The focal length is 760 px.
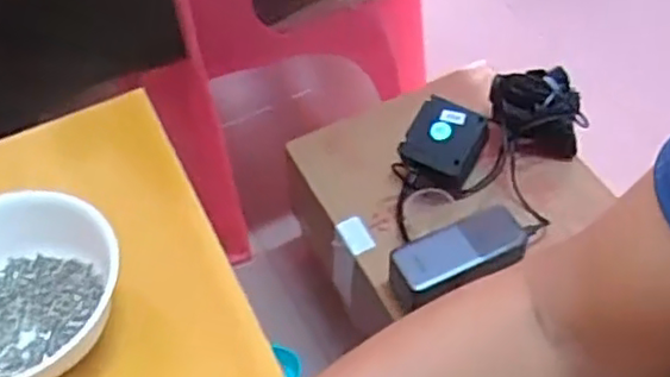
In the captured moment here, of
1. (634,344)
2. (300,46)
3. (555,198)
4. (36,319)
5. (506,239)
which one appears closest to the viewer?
(634,344)

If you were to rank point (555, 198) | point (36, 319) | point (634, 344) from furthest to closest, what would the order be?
point (555, 198) → point (36, 319) → point (634, 344)

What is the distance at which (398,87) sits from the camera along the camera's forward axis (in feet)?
3.20

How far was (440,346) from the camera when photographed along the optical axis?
1.088ft

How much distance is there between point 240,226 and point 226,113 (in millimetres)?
291

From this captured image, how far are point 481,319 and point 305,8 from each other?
22.80 inches

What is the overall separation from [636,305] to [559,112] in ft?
1.70

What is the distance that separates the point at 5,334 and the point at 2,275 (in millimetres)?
38

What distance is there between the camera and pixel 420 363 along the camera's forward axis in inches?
12.98

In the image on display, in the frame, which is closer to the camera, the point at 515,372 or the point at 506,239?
the point at 515,372

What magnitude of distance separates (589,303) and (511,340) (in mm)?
40

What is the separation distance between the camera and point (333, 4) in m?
0.86

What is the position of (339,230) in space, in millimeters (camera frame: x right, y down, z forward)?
(7, 43, 796)

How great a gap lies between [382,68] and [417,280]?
0.35 m

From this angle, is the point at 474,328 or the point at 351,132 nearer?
the point at 474,328

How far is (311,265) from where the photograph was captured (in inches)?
40.06

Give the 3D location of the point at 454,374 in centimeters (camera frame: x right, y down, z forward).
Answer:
(5.3, 8.1, 32.9)

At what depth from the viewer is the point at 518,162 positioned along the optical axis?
81.9cm

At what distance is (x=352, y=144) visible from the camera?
88.3cm

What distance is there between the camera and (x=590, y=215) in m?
0.77

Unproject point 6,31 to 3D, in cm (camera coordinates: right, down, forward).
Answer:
(-30.3, -14.7, 74.0)

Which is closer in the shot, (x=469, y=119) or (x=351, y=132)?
(x=469, y=119)

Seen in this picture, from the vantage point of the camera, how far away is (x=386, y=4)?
0.90 meters
